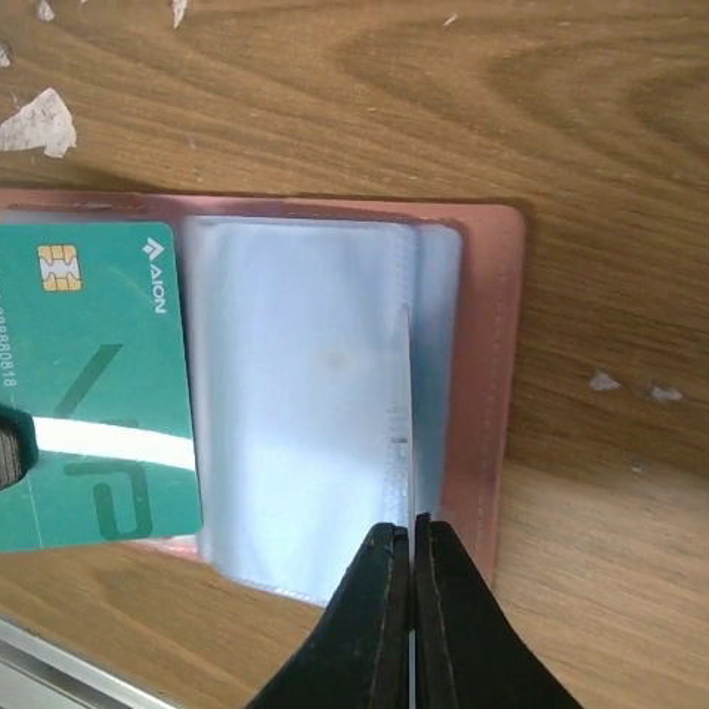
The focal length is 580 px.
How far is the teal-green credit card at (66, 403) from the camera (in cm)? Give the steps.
Real size ≈ 8.3 cm
Edge pixels: (49, 225), (81, 543)
Size in pixels = √((81 - 49)² + (543 - 225)²) = 320 px
Distance = focal length · real size / size in pixels = 580 · 8.3 / 320 = 15.0 cm
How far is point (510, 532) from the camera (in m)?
0.14
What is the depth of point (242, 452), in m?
0.15
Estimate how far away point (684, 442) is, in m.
0.12
